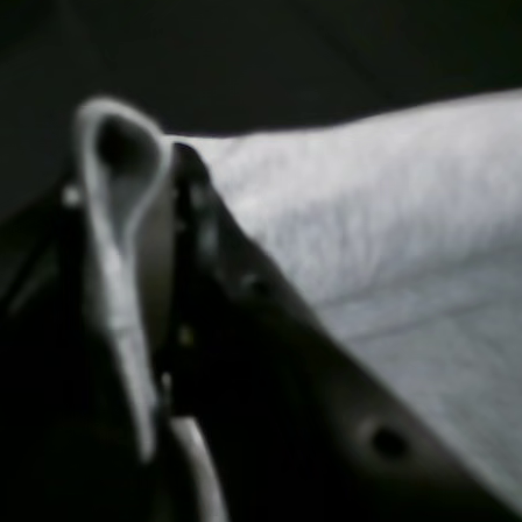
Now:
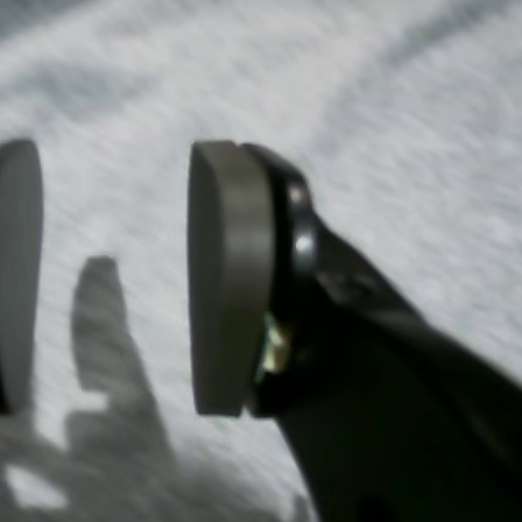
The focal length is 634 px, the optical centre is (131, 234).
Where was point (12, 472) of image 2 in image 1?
out of view
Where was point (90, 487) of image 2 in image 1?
out of view
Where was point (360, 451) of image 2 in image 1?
on the gripper
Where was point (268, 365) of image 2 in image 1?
on the gripper
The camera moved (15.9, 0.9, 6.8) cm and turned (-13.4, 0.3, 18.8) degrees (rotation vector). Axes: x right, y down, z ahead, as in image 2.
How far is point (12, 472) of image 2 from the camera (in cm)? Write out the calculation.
Same point in image 1: out of view, so can't triangulate
Estimated depth: about 19.7 cm
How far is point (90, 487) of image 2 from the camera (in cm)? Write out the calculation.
Same point in image 1: out of view, so can't triangulate
Estimated depth: about 19.5 cm
